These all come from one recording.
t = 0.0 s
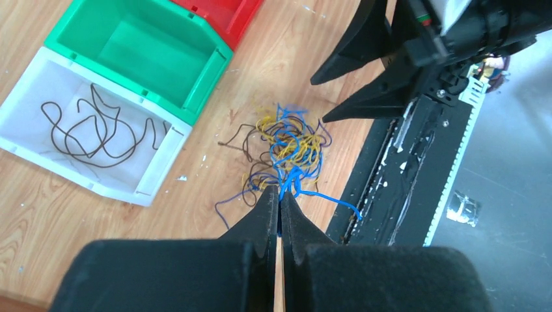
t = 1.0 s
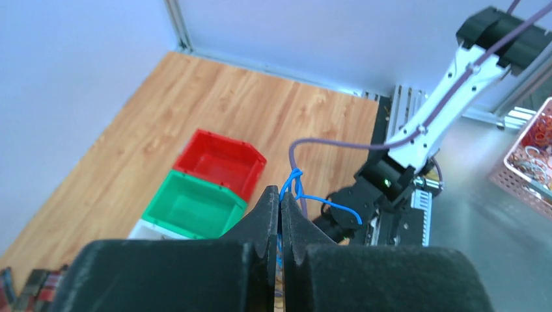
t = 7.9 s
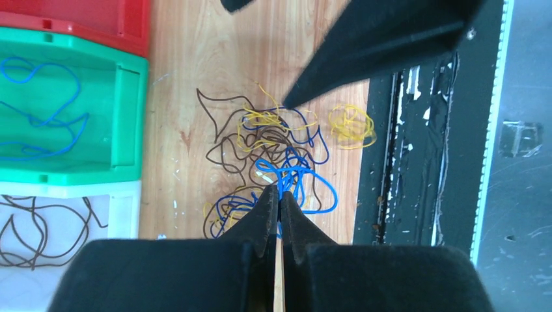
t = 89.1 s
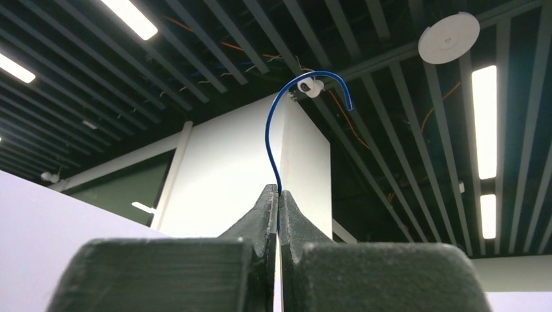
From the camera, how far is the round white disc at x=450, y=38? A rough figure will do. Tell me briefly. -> Estimated at 103 cm.
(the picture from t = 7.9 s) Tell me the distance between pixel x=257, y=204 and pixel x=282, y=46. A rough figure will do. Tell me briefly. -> roughly 24 cm
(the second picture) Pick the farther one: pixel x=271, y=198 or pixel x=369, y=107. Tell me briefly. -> Probably pixel x=369, y=107.
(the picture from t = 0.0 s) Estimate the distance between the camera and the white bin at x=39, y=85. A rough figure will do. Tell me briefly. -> It's roughly 33 cm from the lens.
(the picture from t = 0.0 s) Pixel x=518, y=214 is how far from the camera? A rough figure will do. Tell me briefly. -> That's 48 cm.
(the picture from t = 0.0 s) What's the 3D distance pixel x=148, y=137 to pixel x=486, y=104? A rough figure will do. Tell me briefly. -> Just about 56 cm.
